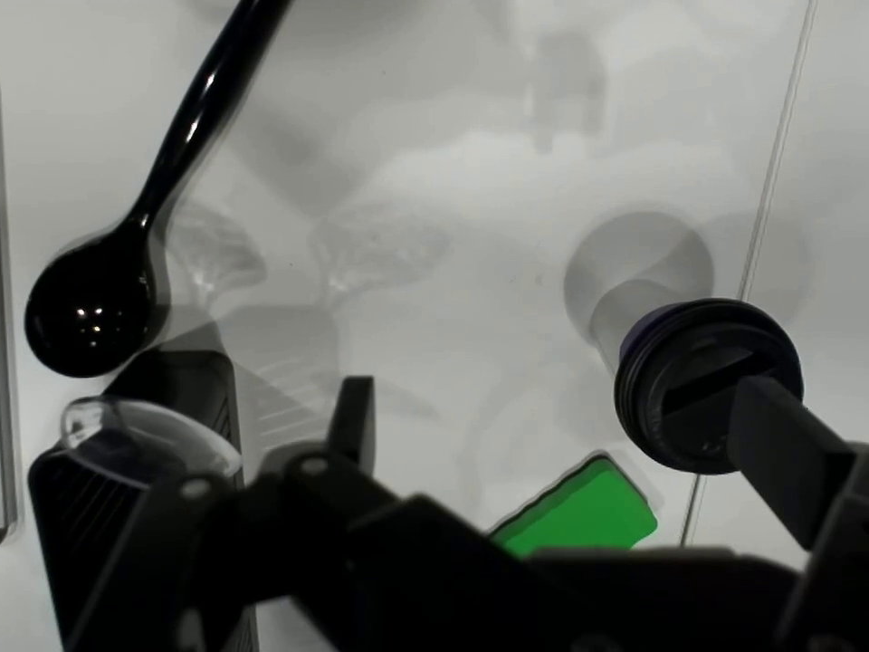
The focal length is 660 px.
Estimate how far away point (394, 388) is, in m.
0.38
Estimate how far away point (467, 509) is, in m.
0.41
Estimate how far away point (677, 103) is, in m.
0.34
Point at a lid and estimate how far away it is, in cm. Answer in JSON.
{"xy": [680, 390], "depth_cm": 27.5}
